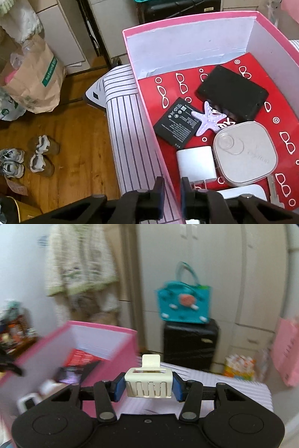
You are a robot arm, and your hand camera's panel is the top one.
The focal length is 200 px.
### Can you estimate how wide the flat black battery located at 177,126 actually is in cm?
6.2

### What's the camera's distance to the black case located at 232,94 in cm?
26.4

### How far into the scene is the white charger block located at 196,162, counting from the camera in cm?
23.2

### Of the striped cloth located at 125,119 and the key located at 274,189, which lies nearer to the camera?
key

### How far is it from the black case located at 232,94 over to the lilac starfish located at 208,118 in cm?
4.9

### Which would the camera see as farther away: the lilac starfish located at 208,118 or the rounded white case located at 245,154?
lilac starfish

